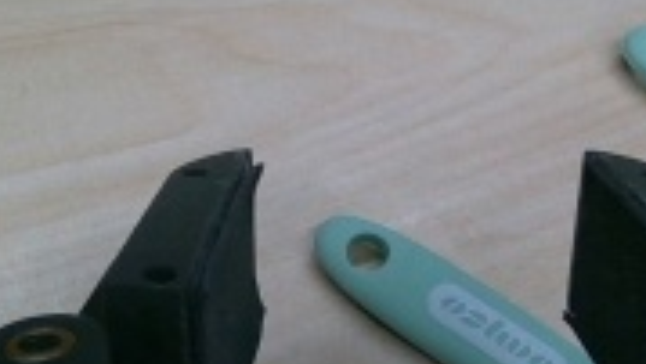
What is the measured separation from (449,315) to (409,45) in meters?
0.061

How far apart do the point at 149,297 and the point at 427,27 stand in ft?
0.344

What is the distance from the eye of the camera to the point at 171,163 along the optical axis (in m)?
0.140

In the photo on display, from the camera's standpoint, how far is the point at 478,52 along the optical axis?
15.9cm

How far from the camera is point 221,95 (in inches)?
5.84

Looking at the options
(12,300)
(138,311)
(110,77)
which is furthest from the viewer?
(110,77)

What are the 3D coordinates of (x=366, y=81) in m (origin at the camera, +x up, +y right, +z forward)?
(0.020, 0.009, 0.153)

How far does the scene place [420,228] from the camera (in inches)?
5.39

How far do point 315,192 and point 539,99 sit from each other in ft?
0.166

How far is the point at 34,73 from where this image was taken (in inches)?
5.81

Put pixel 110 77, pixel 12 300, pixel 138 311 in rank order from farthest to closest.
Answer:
1. pixel 110 77
2. pixel 12 300
3. pixel 138 311

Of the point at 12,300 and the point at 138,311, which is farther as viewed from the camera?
the point at 12,300

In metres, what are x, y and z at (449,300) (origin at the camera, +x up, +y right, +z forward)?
(-0.019, 0.020, 0.122)

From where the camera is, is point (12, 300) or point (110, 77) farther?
point (110, 77)

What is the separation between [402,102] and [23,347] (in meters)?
0.095

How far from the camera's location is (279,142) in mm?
144

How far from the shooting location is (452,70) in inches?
6.16

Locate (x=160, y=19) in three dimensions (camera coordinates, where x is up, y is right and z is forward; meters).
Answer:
(0.032, -0.032, 0.157)

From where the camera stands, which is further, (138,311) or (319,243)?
(319,243)

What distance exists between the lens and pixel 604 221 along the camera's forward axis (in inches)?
3.74

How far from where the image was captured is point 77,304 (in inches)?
4.92

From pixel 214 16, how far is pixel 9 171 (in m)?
0.050

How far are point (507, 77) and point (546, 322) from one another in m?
0.052
